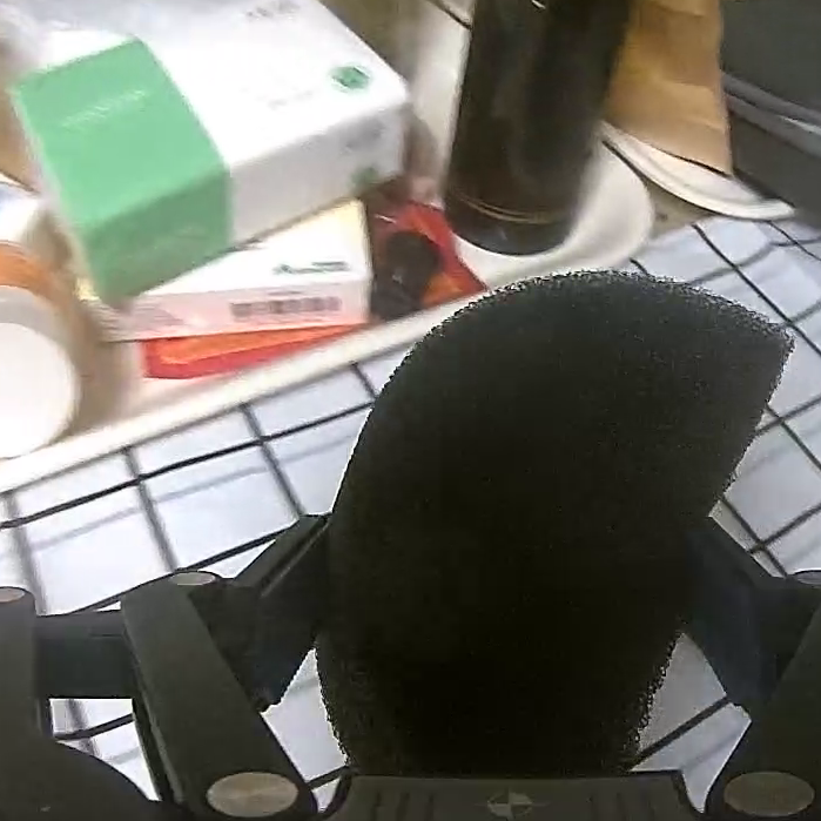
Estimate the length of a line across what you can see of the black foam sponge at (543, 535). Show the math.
Actual span ~ 5.7 cm
Endpoints: (351, 461), (688, 592)
Span in pixels = sqrt((688 - 351)**2 + (592 - 461)**2) = 362 px
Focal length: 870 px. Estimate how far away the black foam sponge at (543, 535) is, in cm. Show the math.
Distance from the camera = focal length * actual span / span in pixels = 870 * 5.7 / 362 = 13.7 cm
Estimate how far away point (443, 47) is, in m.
0.503
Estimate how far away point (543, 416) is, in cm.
13.7
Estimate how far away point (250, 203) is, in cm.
30.0
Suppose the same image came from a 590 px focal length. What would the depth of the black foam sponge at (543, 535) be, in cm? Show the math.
Distance from the camera = focal length * actual span / span in pixels = 590 * 5.7 / 362 = 9.3 cm
